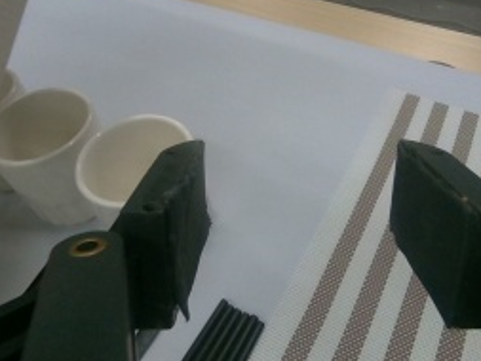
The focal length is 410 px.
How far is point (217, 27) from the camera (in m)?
0.416
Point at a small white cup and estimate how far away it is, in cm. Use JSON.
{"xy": [37, 133], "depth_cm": 26.5}
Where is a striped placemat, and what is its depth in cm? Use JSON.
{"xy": [356, 320], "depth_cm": 22.1}
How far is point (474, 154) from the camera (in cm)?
29.0
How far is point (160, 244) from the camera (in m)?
0.072
